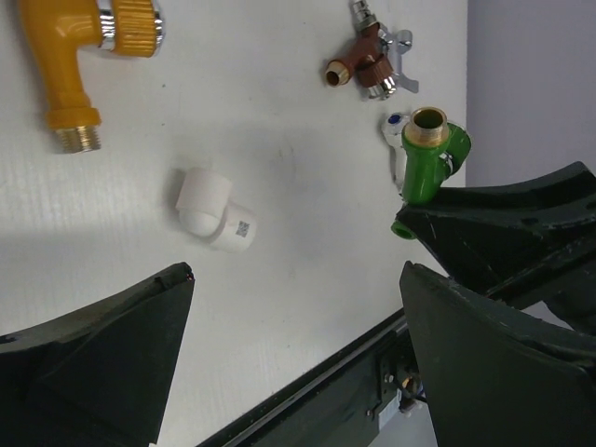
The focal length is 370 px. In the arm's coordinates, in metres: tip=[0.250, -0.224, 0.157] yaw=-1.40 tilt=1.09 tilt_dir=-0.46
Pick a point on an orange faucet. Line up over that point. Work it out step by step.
Orange faucet: at (123, 27)
Spot straight below the gripper: (135, 241)
Offset right in the image ≈ -0.018 m
Offset up in the image ≈ 0.124 m
Image right, in the arm's axes = (cos(yaw), sin(yaw)) = (cos(-1.40), sin(-1.40)) = (0.170, -0.985)
Image up, in the arm's axes = (-sin(yaw), cos(yaw)) = (0.985, 0.170)
Move = offset right × image right + offset up × image up = -0.018 × (0.170, -0.985) + 0.124 × (0.985, 0.170) = (0.119, 0.039) m
Goal = tip + move = (0.250, -0.224) + (0.119, 0.039) = (0.369, -0.185) m
Distance to move = √(0.119² + 0.039²) = 0.125 m
Lined up to begin with (within 0.02 m)? 0.125 ≥ 0.02, so no
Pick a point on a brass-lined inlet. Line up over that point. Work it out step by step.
Brass-lined inlet: at (426, 129)
Spot straight below the gripper: (135, 241)
Offset right in the image ≈ 0.092 m
Offset up in the image ≈ 0.067 m
Image right, in the arm's axes = (cos(yaw), sin(yaw)) = (cos(-1.40), sin(-1.40)) = (0.170, -0.985)
Image up, in the arm's axes = (-sin(yaw), cos(yaw)) = (0.985, 0.170)
Move = offset right × image right + offset up × image up = 0.092 × (0.170, -0.985) + 0.067 × (0.985, 0.170) = (0.082, -0.079) m
Goal = tip + move = (0.250, -0.224) + (0.082, -0.079) = (0.332, -0.303) m
Distance to move = √(0.082² + (-0.079)²) = 0.114 m
Lined up to begin with (within 0.02 m)? 0.114 ≥ 0.02, so no
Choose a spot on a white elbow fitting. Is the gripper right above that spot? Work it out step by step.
White elbow fitting: at (224, 223)
Spot straight below the gripper: (135, 241)
Offset right in the image ≈ 0.048 m
Offset up in the image ≈ 0.012 m
Image right, in the arm's axes = (cos(yaw), sin(yaw)) = (cos(-1.40), sin(-1.40)) = (0.170, -0.985)
Image up, in the arm's axes = (-sin(yaw), cos(yaw)) = (0.985, 0.170)
Move = offset right × image right + offset up × image up = 0.048 × (0.170, -0.985) + 0.012 × (0.985, 0.170) = (0.020, -0.045) m
Goal = tip + move = (0.250, -0.224) + (0.020, -0.045) = (0.270, -0.269) m
Distance to move = √(0.020² + (-0.045)²) = 0.049 m
Lined up (within 0.02 m)? 0.049 ≥ 0.02, so no
